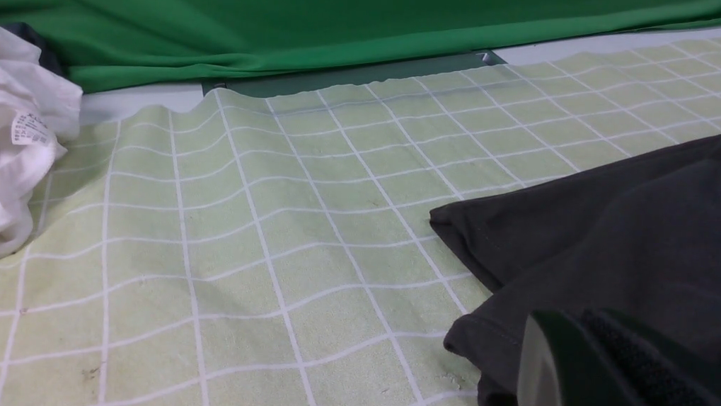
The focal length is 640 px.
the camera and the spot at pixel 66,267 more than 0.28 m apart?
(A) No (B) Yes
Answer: B
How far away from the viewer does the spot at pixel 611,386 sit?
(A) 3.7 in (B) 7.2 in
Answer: A
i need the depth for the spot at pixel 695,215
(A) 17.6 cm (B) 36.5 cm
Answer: B
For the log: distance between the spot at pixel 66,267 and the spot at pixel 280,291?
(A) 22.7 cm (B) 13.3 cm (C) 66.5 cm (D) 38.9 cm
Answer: B
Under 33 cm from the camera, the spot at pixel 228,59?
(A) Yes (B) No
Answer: B
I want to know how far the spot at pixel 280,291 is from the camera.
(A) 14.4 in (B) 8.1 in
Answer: A
